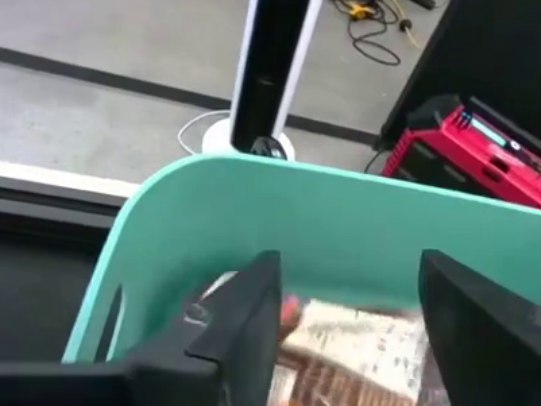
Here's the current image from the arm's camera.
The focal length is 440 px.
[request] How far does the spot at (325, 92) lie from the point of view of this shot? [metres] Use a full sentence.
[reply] The camera is separated from the spot at (325, 92) by 1.8 metres.
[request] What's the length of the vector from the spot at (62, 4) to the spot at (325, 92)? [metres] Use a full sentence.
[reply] From the spot at (62, 4) to the spot at (325, 92) it is 1.1 metres.
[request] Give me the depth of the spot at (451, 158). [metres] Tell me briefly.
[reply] The spot at (451, 158) is at a depth of 1.1 metres.
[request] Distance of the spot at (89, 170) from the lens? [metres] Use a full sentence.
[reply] Along the camera's viewing axis, the spot at (89, 170) is 1.3 metres out.
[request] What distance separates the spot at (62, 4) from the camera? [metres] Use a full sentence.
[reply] The camera sees the spot at (62, 4) at a depth of 1.8 metres.
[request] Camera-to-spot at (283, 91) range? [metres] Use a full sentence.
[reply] From the lens, the spot at (283, 91) is about 1.2 metres away.
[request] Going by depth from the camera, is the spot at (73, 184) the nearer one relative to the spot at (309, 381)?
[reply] No
